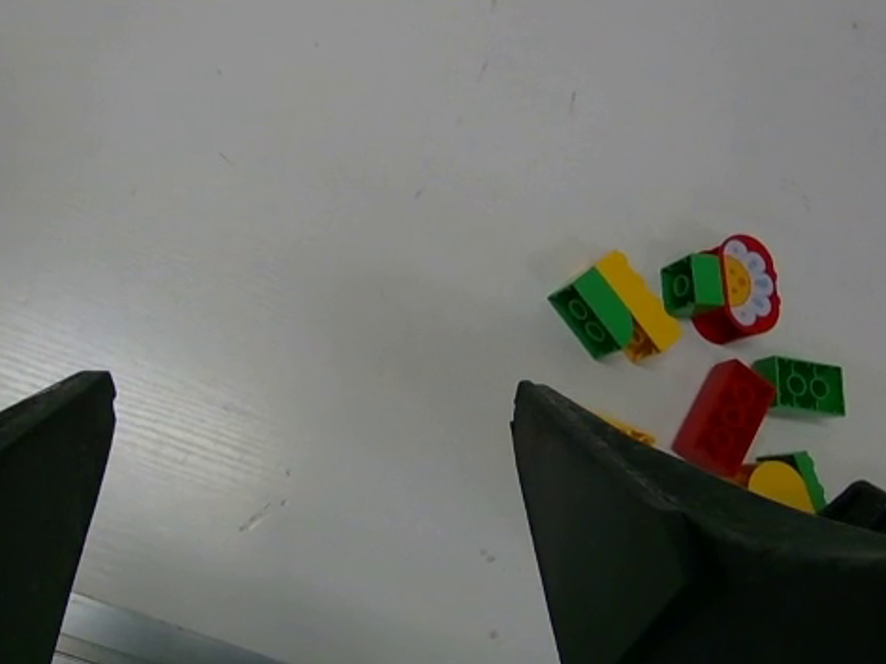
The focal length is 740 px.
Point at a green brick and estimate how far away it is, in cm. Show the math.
Location: (691, 283)
Opposite edges: (663, 289), (723, 281)
Span in the image = √((723 − 663)² + (289 − 281)²) = 61 px
Actual span ≈ 3.5 cm
Distance = focal length × actual span ÷ span in the image = 740 × 3.5 ÷ 61 = 42.5 cm
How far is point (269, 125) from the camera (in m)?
0.439
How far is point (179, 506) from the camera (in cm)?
37.6
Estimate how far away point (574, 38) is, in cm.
50.1
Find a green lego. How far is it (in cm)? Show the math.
Location: (587, 301)
Opposite edges: (572, 283), (621, 347)
Span in the image = √((621 − 572)² + (347 − 283)²) = 81 px
Actual span ≈ 4.5 cm
Distance = focal length × actual span ÷ span in the image = 740 × 4.5 ÷ 81 = 41.1 cm
